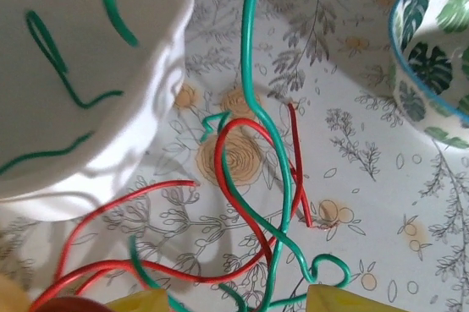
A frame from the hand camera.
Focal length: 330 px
**Question:** The patterned bowl at <444, 24>: offset from the fingertips, in the hand frame, in inches?
**Answer:** 5.3 to the right, 2.9 up, 6.5 forward

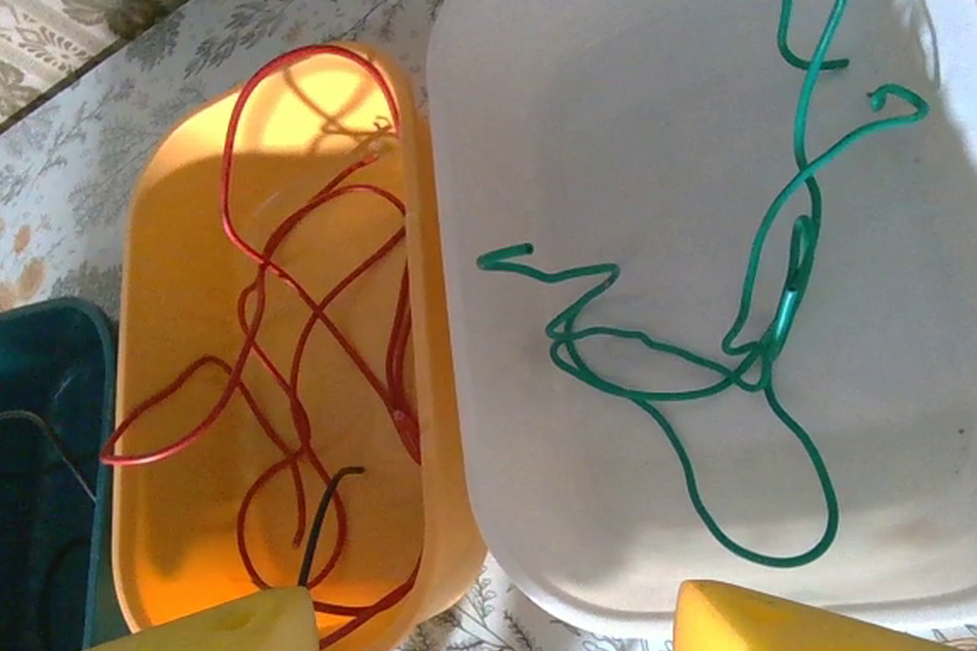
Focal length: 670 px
**Question:** The white tray at <612, 97>: offset from the fingertips, in the hand frame, in inches?
**Answer:** 2.1 to the right, 2.2 up, 9.0 forward

